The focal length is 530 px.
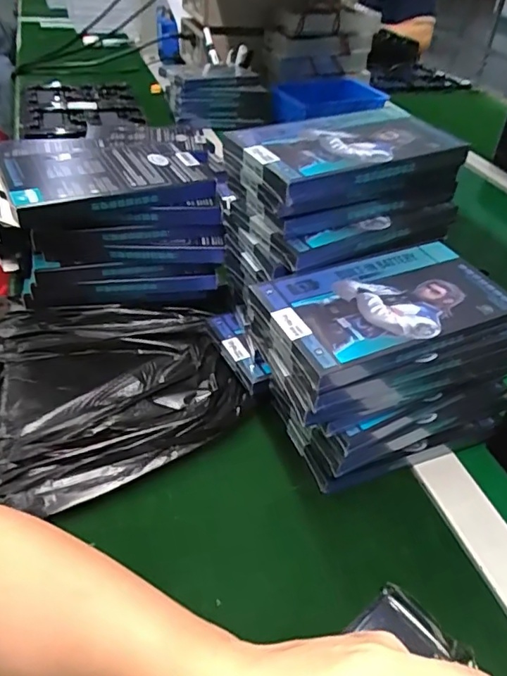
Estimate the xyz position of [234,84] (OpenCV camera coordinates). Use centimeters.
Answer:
(-3.3, -44.3, 92.5)

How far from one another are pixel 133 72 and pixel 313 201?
101.9cm

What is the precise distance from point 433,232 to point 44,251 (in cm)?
32.8

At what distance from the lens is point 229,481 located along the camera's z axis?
39.9 centimetres

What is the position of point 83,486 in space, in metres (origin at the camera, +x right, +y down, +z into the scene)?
(-0.121, 0.105, 0.377)

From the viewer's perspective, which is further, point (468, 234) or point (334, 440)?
point (468, 234)

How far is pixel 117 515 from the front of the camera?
366 mm

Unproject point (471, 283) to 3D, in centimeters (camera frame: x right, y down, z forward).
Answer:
(15.6, -3.9, 37.9)

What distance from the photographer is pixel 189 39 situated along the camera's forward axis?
1.157 m

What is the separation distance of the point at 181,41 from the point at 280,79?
1.088 feet

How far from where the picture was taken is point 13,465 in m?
0.390

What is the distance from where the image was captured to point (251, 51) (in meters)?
1.002

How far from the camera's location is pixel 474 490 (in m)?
0.413

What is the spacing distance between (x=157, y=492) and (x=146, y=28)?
1.223 m

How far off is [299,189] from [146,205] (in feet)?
0.493

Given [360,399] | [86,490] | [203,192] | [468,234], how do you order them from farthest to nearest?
[468,234] > [203,192] > [86,490] > [360,399]

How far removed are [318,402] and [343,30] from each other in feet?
2.997

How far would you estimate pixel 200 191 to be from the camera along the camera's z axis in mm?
455

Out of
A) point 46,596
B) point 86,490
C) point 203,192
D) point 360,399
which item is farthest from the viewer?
point 203,192

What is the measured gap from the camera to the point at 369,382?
1.082 feet

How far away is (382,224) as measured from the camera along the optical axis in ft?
1.340

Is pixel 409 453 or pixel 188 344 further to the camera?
pixel 188 344
